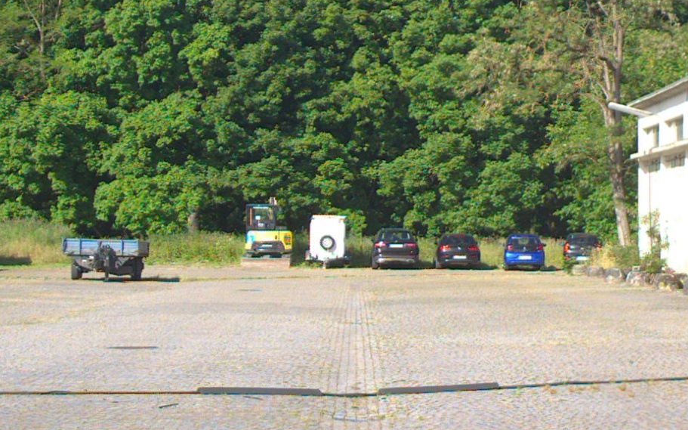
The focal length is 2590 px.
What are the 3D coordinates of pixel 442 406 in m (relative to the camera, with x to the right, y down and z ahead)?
(0.93, 1.77, 24.16)

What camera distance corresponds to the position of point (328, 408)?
23922mm

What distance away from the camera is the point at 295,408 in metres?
23.7

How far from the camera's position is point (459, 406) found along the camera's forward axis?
24.0 m

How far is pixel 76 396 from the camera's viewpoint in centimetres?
2520

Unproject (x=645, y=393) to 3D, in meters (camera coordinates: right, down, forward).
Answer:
(2.86, 1.68, 24.60)

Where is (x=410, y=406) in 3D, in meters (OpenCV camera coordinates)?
(0.63, 1.80, 24.53)

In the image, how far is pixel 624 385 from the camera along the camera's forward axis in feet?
86.1

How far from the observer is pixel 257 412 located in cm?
2318

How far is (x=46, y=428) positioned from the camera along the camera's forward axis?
21.0m

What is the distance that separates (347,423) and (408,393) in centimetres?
433

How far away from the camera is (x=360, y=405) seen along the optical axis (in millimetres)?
24626

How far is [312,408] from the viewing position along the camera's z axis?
78.1 feet
